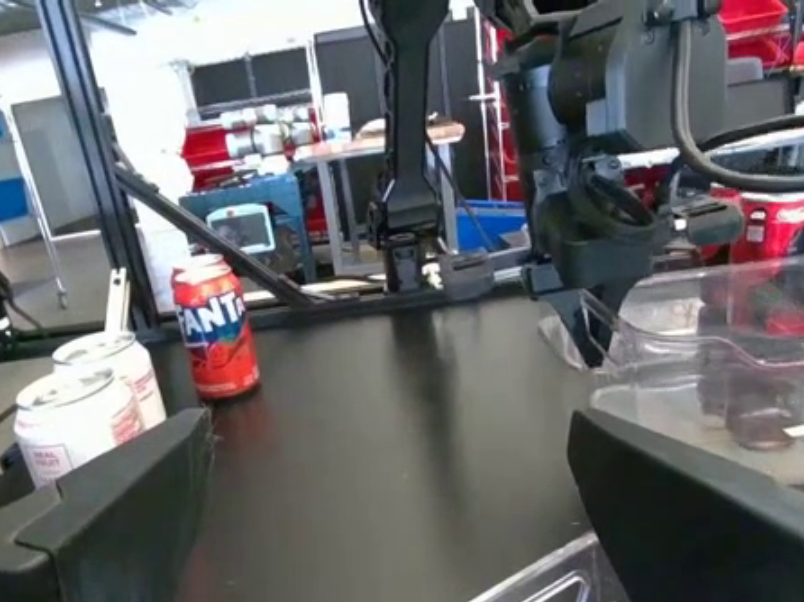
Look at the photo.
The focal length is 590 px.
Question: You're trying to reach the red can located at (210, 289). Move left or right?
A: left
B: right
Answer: A

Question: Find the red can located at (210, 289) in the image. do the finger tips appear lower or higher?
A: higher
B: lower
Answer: B

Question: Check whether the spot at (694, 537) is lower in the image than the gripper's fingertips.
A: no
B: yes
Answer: B

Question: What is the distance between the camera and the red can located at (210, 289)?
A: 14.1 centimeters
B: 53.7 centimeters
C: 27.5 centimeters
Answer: B

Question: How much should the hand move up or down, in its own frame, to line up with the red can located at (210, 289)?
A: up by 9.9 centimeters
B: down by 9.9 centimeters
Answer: B

